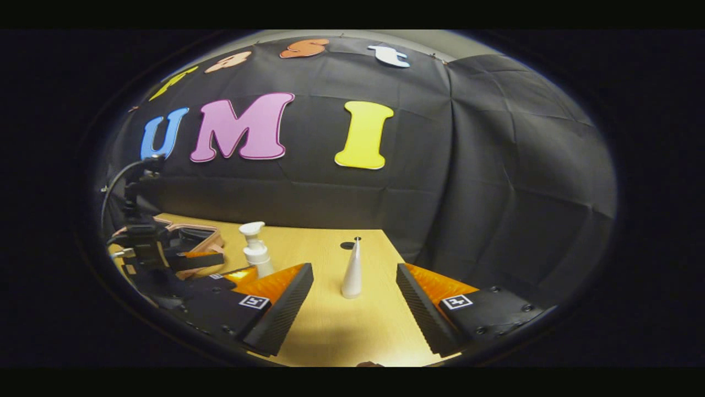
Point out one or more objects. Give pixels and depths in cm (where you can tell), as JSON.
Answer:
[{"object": "pump bottle", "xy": [256, 251], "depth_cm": 23.9}, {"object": "suitcase", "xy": [190, 234]}, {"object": "tube", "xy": [351, 273], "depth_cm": 26.3}]

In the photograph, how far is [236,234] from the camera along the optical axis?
45.5 cm

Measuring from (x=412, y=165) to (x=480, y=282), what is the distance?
615 mm

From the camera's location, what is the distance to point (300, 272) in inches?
4.87

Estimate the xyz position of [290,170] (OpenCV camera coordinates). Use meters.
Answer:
(-0.194, -0.147, 0.480)

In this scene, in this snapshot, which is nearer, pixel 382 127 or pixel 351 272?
pixel 351 272

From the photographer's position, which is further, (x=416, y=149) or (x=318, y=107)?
(x=416, y=149)

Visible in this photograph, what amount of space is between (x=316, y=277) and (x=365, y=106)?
21.88 inches

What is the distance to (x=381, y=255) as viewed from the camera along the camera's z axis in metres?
0.447

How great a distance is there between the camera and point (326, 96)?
1.259 feet

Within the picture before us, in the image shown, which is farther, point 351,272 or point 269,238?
point 269,238

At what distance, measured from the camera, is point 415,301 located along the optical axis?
0.088 meters

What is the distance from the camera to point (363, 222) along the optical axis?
2.009 feet

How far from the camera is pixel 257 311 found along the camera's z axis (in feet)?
0.185

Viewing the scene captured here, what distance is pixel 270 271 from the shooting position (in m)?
0.265

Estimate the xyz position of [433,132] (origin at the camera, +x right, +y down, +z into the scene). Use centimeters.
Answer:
(30.2, -33.8, 49.4)

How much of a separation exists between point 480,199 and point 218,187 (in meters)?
0.980

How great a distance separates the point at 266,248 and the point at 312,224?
0.326m
